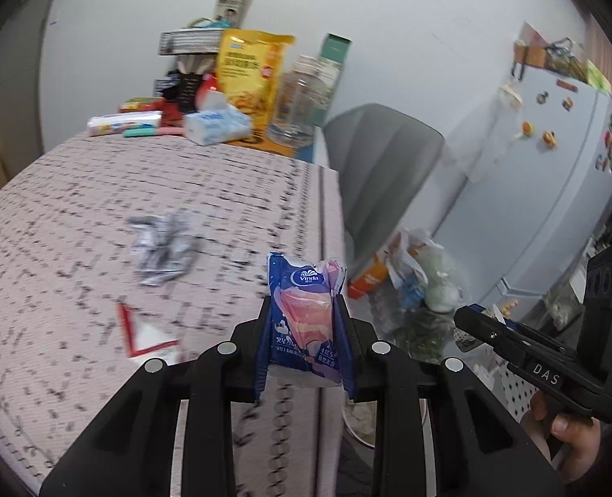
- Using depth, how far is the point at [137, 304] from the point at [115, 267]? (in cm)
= 5.5
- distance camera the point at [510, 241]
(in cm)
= 68.4
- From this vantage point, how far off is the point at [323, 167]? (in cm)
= 51.2
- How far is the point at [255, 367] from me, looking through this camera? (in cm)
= 7.2
